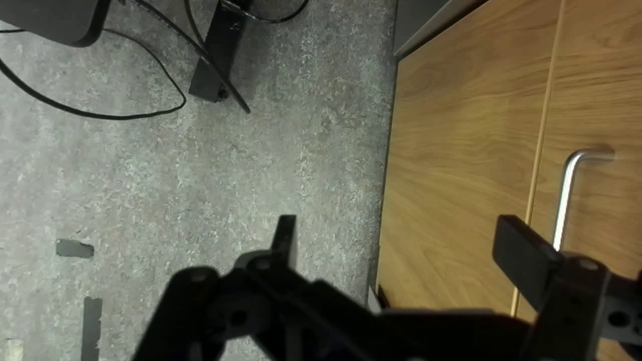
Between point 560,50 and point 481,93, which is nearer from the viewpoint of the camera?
point 560,50

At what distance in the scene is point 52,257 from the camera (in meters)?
1.011

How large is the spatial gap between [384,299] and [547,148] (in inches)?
23.86

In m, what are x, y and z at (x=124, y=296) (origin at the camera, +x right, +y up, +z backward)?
(-0.560, -0.325, -1.040)

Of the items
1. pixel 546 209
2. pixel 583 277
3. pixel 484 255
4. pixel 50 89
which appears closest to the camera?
pixel 583 277

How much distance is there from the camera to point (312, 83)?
98.6cm

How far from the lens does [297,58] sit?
0.975 metres

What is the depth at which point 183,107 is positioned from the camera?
38.49 inches

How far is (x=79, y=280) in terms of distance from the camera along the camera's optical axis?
3.366 ft

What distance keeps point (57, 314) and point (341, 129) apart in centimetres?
94.7

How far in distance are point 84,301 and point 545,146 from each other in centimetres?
117.8

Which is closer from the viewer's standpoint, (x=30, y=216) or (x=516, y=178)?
(x=516, y=178)

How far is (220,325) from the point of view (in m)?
0.112

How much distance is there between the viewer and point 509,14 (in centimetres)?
41.0

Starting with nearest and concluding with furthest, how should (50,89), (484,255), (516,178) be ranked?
(516,178) < (484,255) < (50,89)

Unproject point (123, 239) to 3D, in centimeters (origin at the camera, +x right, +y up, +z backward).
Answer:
(-55.0, -16.2, -101.9)

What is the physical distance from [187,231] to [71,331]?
44.0 cm

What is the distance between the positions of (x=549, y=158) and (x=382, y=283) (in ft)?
2.046

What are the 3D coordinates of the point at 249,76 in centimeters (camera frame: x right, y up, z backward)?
(-19.4, 27.8, -97.6)

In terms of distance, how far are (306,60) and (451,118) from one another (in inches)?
21.27

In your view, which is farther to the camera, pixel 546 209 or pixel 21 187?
pixel 21 187

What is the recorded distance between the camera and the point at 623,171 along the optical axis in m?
0.247

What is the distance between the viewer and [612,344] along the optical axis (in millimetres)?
247
